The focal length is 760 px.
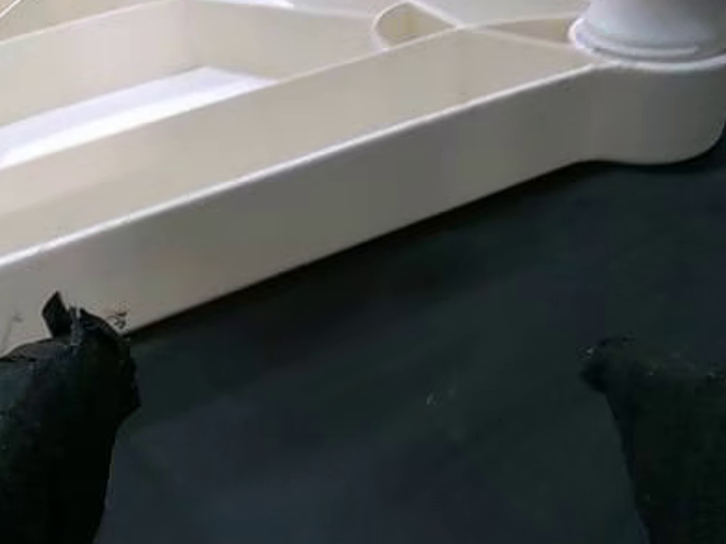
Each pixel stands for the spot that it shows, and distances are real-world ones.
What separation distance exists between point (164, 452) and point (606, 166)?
161mm

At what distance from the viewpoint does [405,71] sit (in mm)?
251

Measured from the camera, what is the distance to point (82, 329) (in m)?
0.093

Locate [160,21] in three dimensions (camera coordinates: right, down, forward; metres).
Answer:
(-0.084, -0.104, 0.311)

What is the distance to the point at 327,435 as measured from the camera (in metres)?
0.168

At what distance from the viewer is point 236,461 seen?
0.539 feet

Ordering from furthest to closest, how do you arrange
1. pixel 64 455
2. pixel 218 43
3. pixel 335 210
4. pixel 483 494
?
1. pixel 218 43
2. pixel 335 210
3. pixel 483 494
4. pixel 64 455

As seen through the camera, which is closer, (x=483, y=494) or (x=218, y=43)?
(x=483, y=494)

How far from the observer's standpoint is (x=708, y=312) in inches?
7.55

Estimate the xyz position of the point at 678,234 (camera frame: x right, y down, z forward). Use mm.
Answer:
(87, -10, 216)

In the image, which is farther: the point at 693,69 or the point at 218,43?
the point at 218,43

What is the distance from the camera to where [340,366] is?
0.184m

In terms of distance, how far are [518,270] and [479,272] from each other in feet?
0.034

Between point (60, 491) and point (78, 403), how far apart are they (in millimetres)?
11

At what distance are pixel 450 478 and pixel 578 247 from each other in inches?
3.36

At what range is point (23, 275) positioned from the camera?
17.7cm

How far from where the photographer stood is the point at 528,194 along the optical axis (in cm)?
23.5

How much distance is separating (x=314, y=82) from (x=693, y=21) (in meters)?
0.115

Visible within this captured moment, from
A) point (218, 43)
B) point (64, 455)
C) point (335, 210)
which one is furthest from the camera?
point (218, 43)

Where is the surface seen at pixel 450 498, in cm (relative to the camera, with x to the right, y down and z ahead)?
(1.8, 4.6, 15.5)

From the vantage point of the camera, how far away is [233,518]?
0.503 ft

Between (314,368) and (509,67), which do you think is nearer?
(314,368)

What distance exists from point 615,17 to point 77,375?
0.693ft
